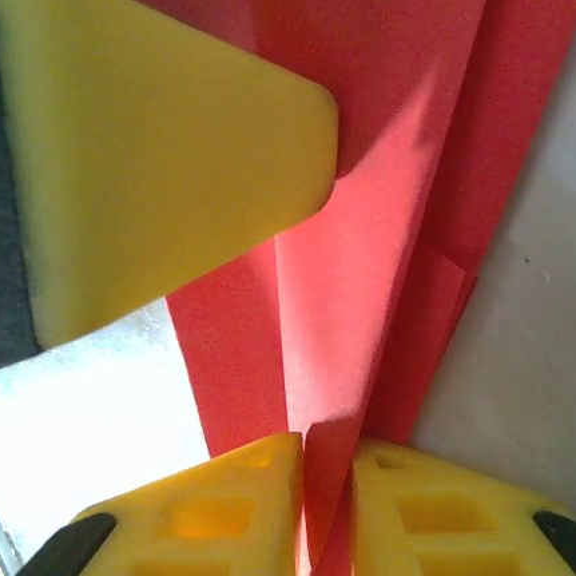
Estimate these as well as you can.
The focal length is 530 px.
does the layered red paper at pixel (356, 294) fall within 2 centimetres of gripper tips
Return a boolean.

False

